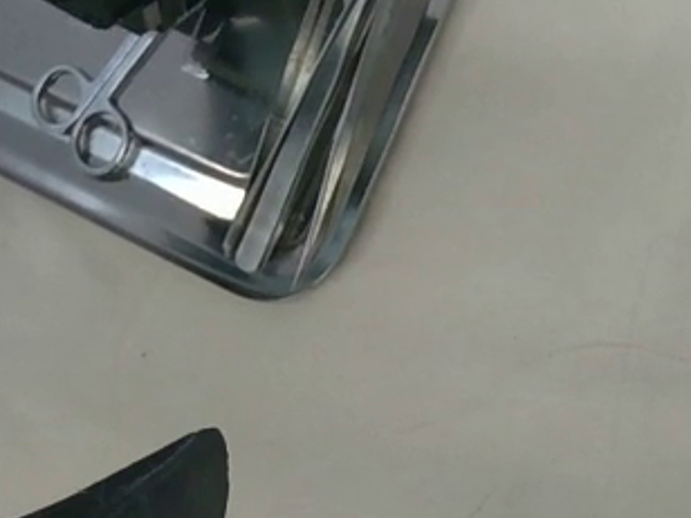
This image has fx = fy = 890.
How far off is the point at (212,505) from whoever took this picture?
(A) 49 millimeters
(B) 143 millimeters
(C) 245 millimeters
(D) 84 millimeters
(B) 143 millimeters
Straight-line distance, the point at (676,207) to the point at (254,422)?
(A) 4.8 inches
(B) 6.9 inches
(B) 6.9 inches
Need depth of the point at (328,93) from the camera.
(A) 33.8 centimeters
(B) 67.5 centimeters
(A) 33.8 centimeters
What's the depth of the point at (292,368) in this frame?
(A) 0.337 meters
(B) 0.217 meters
(A) 0.337 meters
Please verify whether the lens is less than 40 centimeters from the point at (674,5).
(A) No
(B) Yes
(B) Yes
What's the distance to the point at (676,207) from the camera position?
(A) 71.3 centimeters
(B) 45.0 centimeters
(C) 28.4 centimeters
(C) 28.4 centimeters
